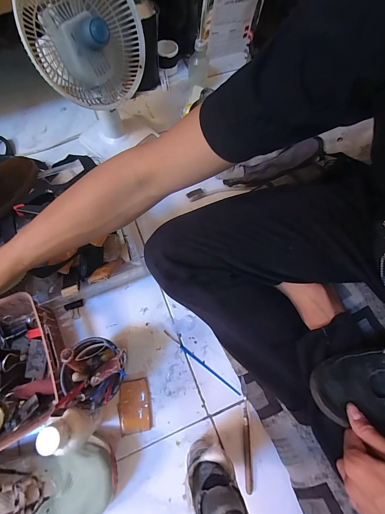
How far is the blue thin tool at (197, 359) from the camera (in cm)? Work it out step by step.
Opposite edges: (164, 330), (240, 396)
Real span across the line of sight ≈ 17.9 cm
Span in pixels = √((240 - 164)² + (396 - 330)²) = 101 px
Focal length ≈ 270 px
Depth = focal length · real span / span in pixels = 270 · 17.9 / 101 = 47.9 cm
